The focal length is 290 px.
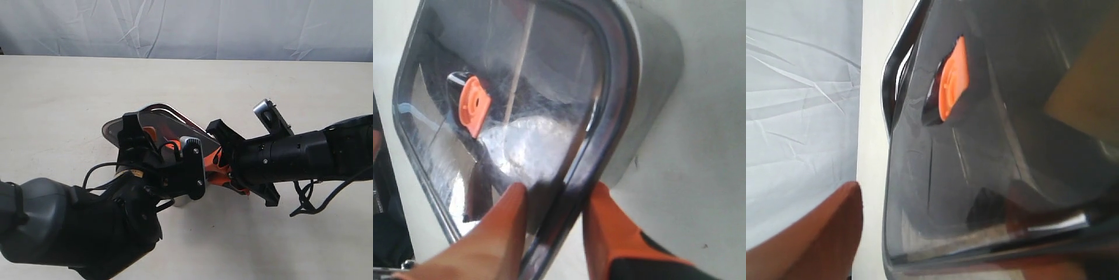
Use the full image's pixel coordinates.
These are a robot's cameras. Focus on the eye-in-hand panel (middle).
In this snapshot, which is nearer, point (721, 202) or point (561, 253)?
point (721, 202)

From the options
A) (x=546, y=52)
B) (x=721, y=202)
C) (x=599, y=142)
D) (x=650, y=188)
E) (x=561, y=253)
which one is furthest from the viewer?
(x=561, y=253)

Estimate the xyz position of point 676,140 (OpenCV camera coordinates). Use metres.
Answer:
(0.068, 0.007, 0.166)

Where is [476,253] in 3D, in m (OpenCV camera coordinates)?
(-0.020, 0.030, 0.069)

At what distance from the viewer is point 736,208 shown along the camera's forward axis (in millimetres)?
150

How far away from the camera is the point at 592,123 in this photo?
0.109m

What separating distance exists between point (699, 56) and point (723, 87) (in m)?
0.020

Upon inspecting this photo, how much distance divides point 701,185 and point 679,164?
16 millimetres

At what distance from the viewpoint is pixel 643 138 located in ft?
0.590

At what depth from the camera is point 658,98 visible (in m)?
0.160

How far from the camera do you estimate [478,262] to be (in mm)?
64

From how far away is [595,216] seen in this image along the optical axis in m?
0.093

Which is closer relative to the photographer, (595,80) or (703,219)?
(595,80)

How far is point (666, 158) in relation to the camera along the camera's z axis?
0.568ft

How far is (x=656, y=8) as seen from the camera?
16.0cm

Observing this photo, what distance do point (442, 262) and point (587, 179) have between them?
5.7 centimetres

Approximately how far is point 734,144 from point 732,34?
0.053 meters
